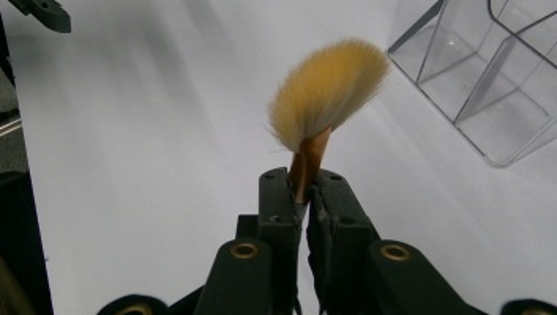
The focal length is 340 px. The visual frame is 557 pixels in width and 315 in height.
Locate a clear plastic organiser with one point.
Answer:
(510, 68)

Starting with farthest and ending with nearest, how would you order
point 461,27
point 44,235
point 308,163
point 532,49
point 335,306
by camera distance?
point 44,235, point 461,27, point 532,49, point 308,163, point 335,306

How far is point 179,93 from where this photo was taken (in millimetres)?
293

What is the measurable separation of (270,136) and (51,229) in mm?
182

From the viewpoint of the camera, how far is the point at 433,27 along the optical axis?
21.9 centimetres

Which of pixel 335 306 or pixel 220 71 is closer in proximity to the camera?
pixel 335 306

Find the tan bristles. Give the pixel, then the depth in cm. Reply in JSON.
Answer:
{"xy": [328, 92], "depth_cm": 9.0}

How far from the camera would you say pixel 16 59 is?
34.1 cm

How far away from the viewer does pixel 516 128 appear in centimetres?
19.9

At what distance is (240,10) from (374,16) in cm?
12.2

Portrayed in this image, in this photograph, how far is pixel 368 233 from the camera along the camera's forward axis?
0.075m

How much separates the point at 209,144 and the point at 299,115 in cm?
18.5

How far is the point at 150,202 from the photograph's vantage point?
0.250 metres

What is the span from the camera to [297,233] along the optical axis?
3.11 inches

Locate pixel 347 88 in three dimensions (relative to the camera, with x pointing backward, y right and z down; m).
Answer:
(-0.091, 0.018, -0.018)

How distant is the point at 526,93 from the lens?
0.592 ft

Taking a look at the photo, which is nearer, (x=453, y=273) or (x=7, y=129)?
(x=453, y=273)

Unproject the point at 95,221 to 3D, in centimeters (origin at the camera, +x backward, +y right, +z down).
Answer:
(-25.0, -13.8, 4.8)

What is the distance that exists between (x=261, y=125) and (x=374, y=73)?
0.177m
